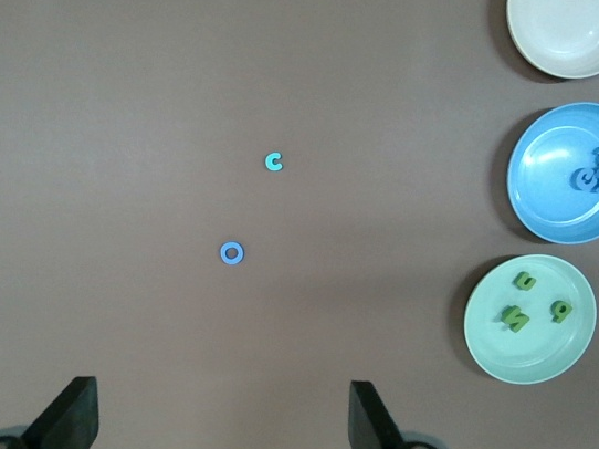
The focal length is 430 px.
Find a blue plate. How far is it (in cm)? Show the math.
Position in the image: (555, 159)
Opposite edges: (554, 110), (554, 241)
Size in pixels = 241 − 110 = 131 px
Actual size ≈ 18.7 cm
Depth = focal length × actual size / size in pixels = 430 × 18.7 / 131 = 61.4 cm
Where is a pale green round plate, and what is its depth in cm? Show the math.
Position in the image: (531, 355)
Opposite edges: (530, 254), (530, 383)
Size in pixels = 383 − 254 = 129 px
Actual size ≈ 19.7 cm
Depth = focal length × actual size / size in pixels = 430 × 19.7 / 129 = 65.7 cm
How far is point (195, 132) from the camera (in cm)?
60.2
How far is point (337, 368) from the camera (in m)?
0.65
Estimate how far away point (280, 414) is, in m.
0.66
